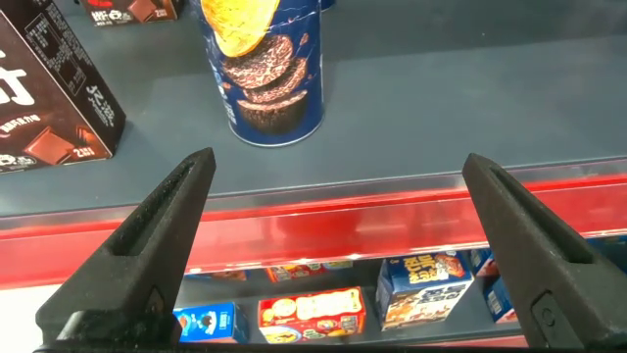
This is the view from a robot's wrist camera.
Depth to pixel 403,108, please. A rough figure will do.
Around 23 centimeters

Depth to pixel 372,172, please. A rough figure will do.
Around 19 centimeters

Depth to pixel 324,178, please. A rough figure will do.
Around 19 centimeters

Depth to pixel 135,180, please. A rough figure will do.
Around 20 centimeters

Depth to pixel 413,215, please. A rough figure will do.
Around 19 centimeters

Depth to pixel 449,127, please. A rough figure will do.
Around 21 centimeters

